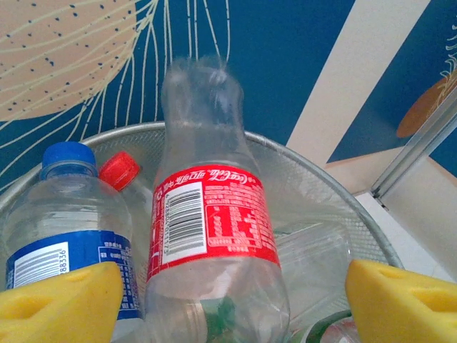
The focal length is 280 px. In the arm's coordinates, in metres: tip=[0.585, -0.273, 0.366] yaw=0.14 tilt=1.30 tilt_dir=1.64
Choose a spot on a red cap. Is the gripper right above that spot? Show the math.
Red cap: pixel (118, 169)
Where the gripper would land: (222, 299)
Error right in the picture ≈ -0.067 m
Error up in the picture ≈ 0.096 m
Picture right, in the arm's axes = (cos(yaw), sin(yaw)) = (cos(0.14), sin(0.14)) = (0.990, 0.140)
Picture up, in the arm's axes = (-sin(yaw), cos(yaw)) = (-0.140, 0.990)
Move = error right × picture right + error up × picture up = -0.067 × (0.990, 0.140) + 0.096 × (-0.140, 0.990) = (-0.080, 0.086) m
Target = tip + move = (0.585, -0.273) + (-0.080, 0.086) = (0.505, -0.187) m
Length of the move = √((-0.080)² + 0.086²) = 0.117 m
Lined up (within 0.02 m)? 0.117 ≥ 0.02, so no
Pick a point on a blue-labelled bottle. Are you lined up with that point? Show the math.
Blue-labelled bottle: pixel (67, 229)
Where the gripper would land: (222, 299)
Error right in the picture ≈ -0.071 m
Error up in the picture ≈ 0.033 m
Picture right, in the arm's axes = (cos(yaw), sin(yaw)) = (cos(0.14), sin(0.14)) = (0.990, 0.140)
Picture up, in the arm's axes = (-sin(yaw), cos(yaw)) = (-0.140, 0.990)
Move = error right × picture right + error up × picture up = -0.071 × (0.990, 0.140) + 0.033 × (-0.140, 0.990) = (-0.075, 0.023) m
Target = tip + move = (0.585, -0.273) + (-0.075, 0.023) = (0.510, -0.250) m
Length of the move = √((-0.075)² + 0.023²) = 0.078 m
Lined up (within 0.02 m)? 0.078 ≥ 0.02, so no
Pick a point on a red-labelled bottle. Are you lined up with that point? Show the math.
Red-labelled bottle: pixel (210, 229)
Where the gripper would land: (222, 299)
Error right in the picture ≈ -0.006 m
Error up in the picture ≈ 0.026 m
Picture right, in the arm's axes = (cos(yaw), sin(yaw)) = (cos(0.14), sin(0.14)) = (0.990, 0.140)
Picture up, in the arm's axes = (-sin(yaw), cos(yaw)) = (-0.140, 0.990)
Move = error right × picture right + error up × picture up = -0.006 × (0.990, 0.140) + 0.026 × (-0.140, 0.990) = (-0.010, 0.025) m
Target = tip + move = (0.585, -0.273) + (-0.010, 0.025) = (0.575, -0.248) m
Length of the move = √((-0.010)² + 0.025²) = 0.027 m
Lined up (within 0.02 m)? 0.027 ≥ 0.02, so no
